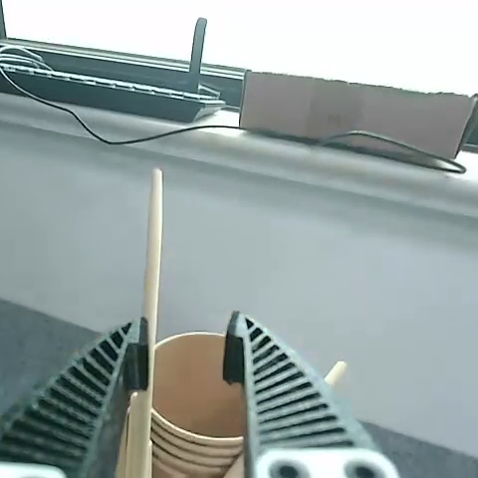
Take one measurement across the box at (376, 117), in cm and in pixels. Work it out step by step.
True size ≈ 19.1 cm
Edges: (242, 103), (471, 127)
Size in the image = sqrt((471 - 242)^2 + (127 - 103)^2) = 230 px
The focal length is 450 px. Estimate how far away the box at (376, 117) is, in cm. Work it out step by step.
Distance = focal length * true size / size in the image = 450 * 19.1 / 230 = 37.4 cm
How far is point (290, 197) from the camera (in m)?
0.43
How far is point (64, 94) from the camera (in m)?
0.51
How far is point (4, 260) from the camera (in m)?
0.62
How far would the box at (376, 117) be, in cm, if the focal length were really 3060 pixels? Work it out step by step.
Distance = focal length * true size / size in the image = 3060 * 19.1 / 230 = 254.1 cm
